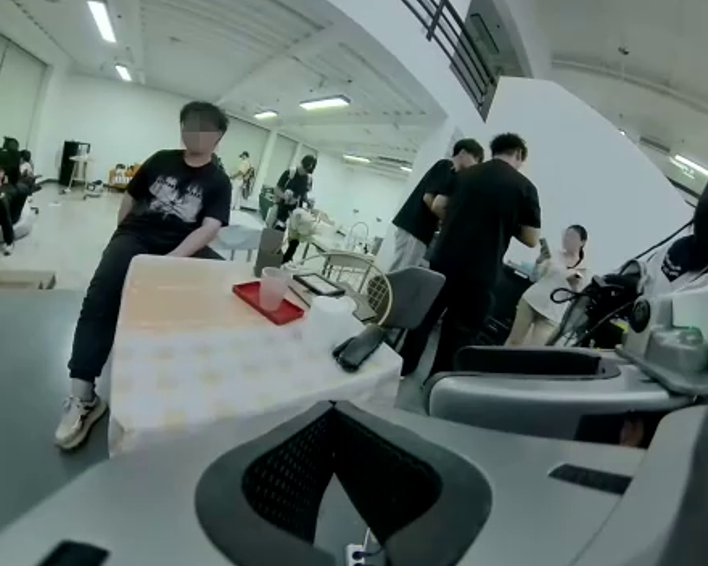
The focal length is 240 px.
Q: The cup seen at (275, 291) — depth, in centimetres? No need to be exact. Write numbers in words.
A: sixty-one centimetres
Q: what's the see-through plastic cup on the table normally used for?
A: It's normally used for holding a drink.
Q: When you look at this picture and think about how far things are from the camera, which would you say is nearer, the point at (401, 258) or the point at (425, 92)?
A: the point at (401, 258)
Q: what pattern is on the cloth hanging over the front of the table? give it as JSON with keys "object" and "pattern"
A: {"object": "tablecloth", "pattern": "checkered"}
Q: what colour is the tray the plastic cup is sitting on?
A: The tray is red.
